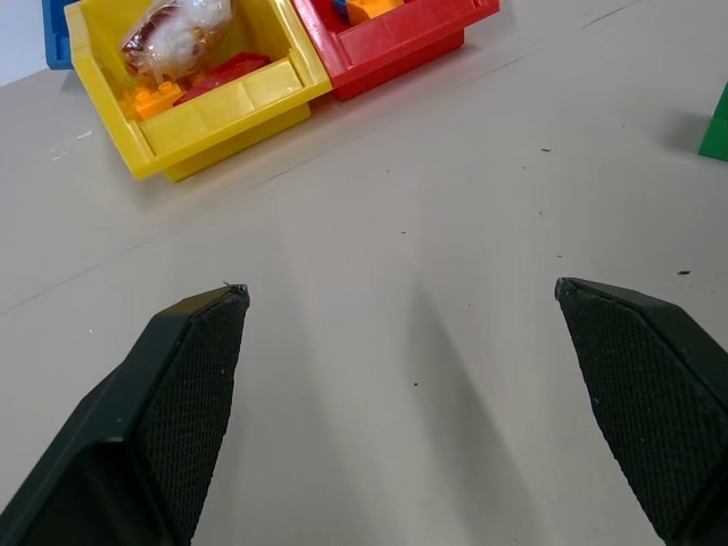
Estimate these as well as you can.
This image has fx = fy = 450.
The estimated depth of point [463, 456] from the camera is 14 centimeters.
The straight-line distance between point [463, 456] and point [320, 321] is 8 centimeters.
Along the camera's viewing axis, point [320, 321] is 18 centimeters out.
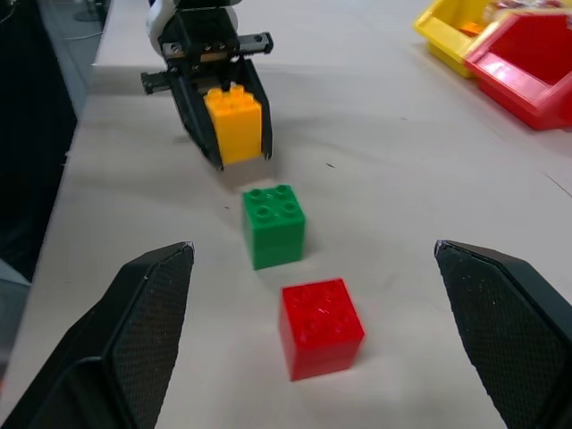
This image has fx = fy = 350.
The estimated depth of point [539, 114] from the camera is 33 centimeters.
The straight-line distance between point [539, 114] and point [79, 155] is 41 centimeters.
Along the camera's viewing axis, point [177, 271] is 9 centimeters out.
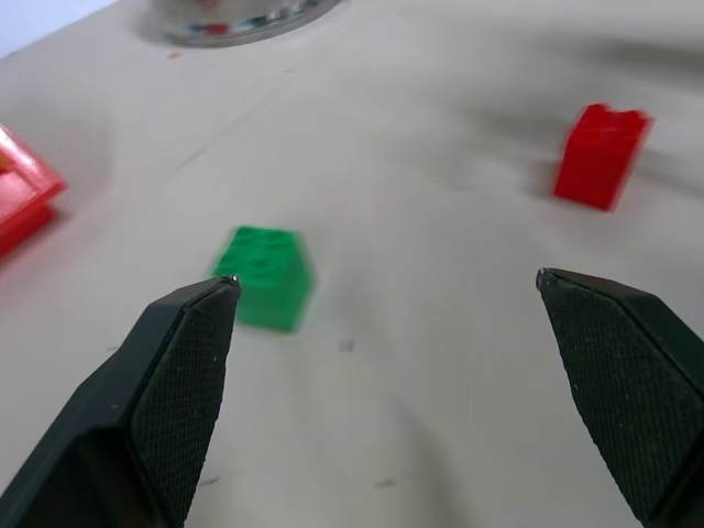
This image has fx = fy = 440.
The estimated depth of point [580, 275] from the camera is 9 centimeters.
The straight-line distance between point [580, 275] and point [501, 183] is 17 centimeters.
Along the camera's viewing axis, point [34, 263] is 28 centimeters out.
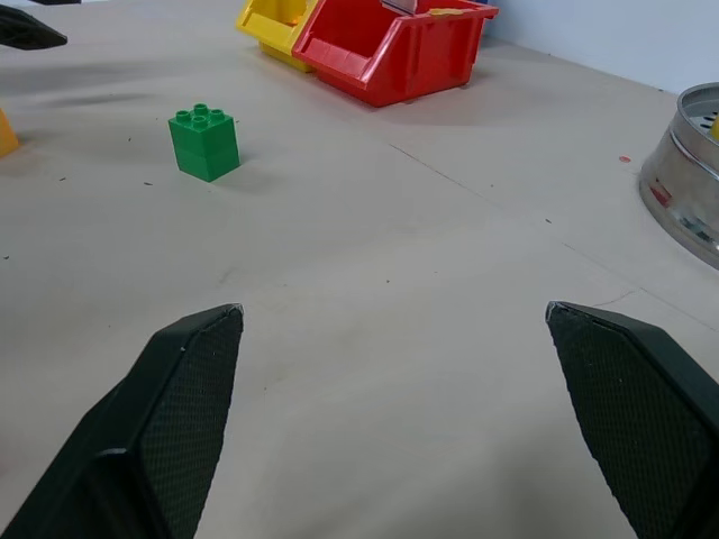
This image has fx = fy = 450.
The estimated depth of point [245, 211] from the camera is 28 centimeters.
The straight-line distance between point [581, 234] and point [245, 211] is 22 centimeters.
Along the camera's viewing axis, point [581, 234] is 28 centimeters out.
